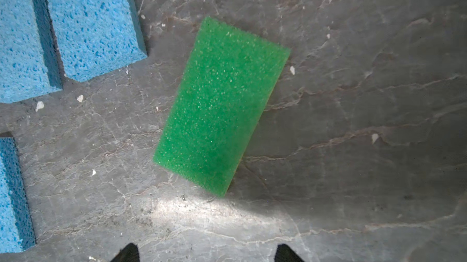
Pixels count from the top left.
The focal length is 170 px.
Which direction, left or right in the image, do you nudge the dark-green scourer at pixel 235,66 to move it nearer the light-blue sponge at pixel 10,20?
left

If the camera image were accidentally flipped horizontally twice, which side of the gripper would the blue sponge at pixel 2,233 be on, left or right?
left

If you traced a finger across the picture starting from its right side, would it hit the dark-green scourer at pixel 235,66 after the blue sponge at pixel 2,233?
no

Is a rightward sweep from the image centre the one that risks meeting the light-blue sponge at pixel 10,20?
no

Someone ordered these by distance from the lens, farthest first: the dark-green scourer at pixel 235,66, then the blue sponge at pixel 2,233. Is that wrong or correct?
wrong

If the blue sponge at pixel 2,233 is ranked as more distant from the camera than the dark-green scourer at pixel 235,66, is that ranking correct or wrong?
correct

